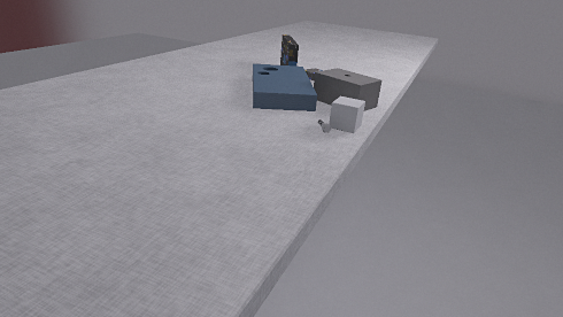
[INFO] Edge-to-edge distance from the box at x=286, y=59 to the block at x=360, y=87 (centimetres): 12.4
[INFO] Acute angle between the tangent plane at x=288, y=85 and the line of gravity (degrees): 90
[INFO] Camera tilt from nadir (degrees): 64
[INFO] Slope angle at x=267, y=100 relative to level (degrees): 90
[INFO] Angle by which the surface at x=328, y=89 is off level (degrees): 90
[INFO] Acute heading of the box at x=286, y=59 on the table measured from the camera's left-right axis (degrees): 83
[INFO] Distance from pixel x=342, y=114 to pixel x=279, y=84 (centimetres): 17.3
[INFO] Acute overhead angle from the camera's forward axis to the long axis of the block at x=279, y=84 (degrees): 6
